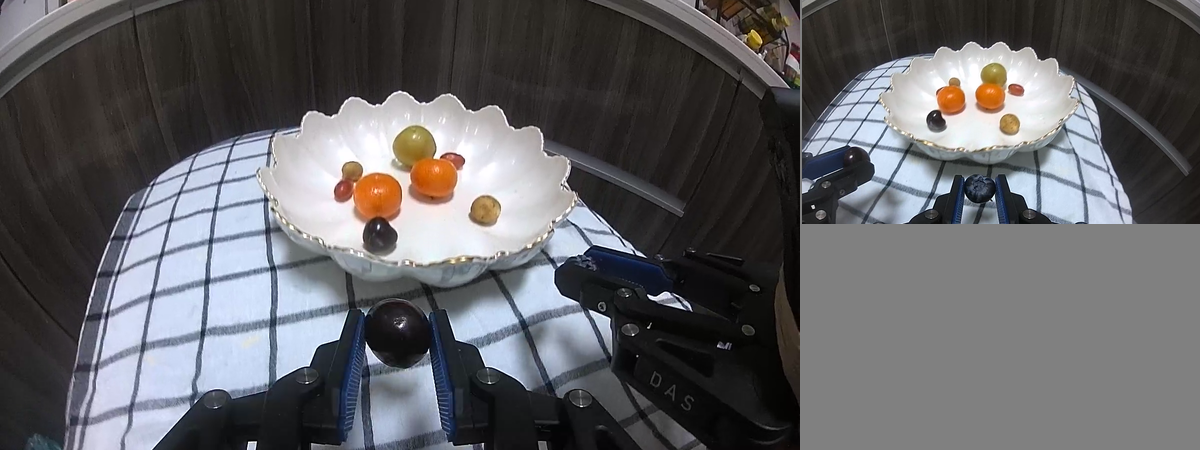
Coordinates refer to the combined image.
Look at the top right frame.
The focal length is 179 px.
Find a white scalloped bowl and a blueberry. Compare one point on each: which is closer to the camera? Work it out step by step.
White scalloped bowl: pixel (1049, 94), depth ~ 27.0 cm
Blueberry: pixel (979, 188), depth ~ 11.0 cm
Compare the depths: 11.0 < 27.0
Closer: blueberry
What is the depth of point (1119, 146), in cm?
44.6
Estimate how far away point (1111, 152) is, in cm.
48.1
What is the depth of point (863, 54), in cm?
49.3
